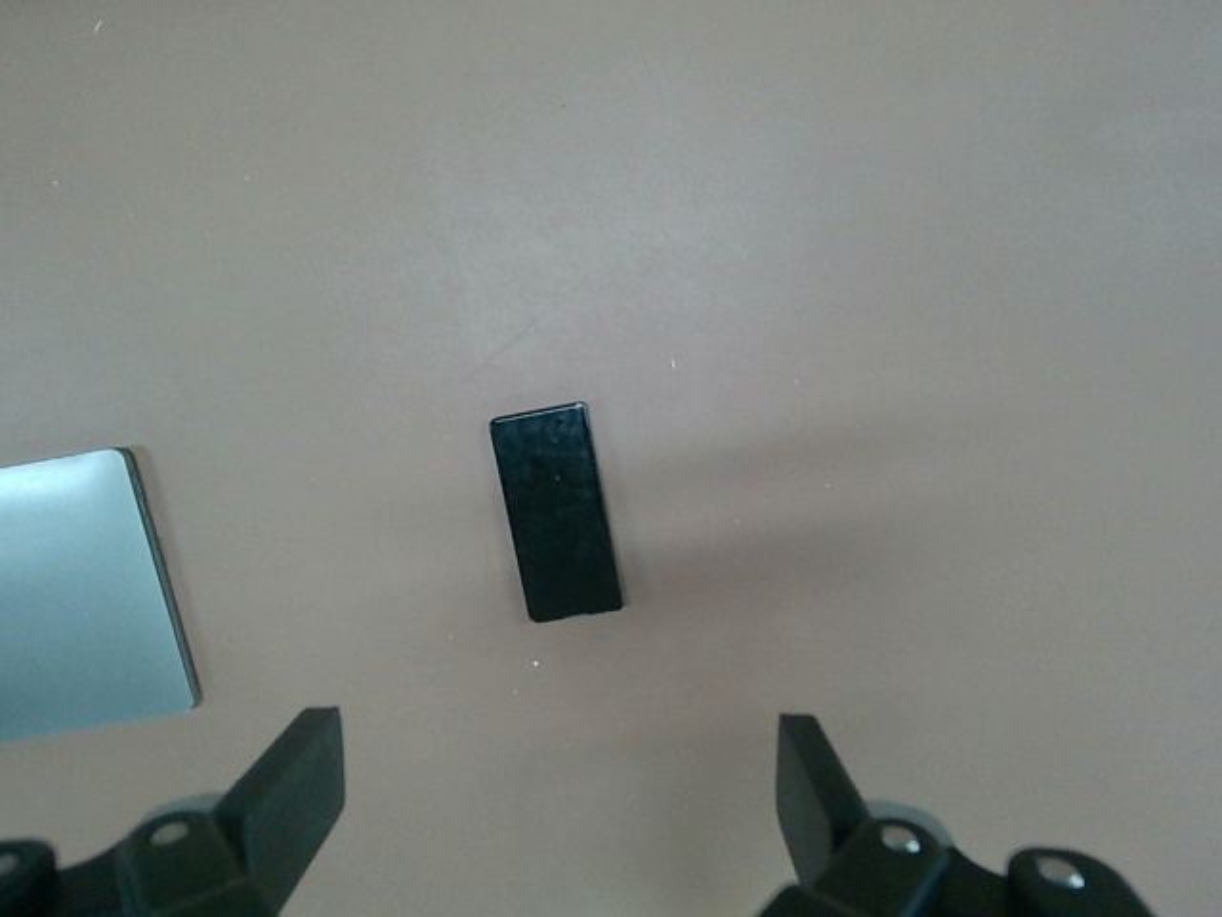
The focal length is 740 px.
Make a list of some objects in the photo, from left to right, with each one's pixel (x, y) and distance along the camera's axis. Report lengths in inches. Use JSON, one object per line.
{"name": "silver laptop", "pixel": [90, 631], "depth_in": 22.5}
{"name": "black smartphone", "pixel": [548, 476], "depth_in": 21.6}

